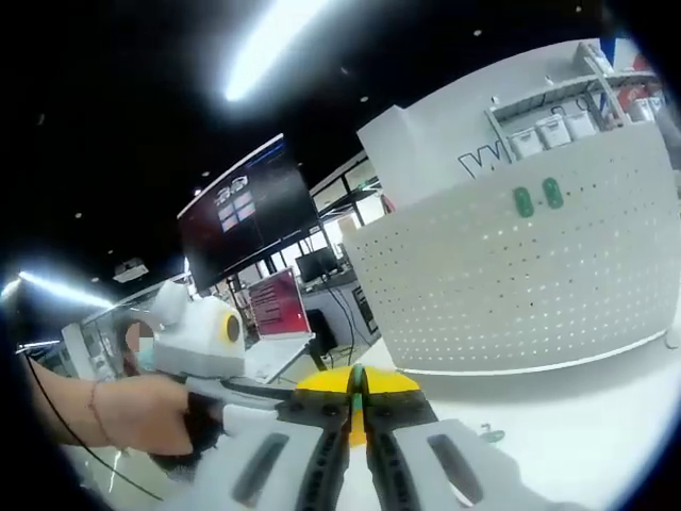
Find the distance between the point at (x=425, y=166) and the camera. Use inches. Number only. 99.4
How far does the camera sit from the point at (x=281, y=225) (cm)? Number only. 65.4
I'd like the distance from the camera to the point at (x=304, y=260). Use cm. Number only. 295.5
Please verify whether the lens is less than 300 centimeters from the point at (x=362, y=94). yep
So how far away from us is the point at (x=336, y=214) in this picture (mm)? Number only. 4533
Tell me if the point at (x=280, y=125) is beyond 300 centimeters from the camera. nope
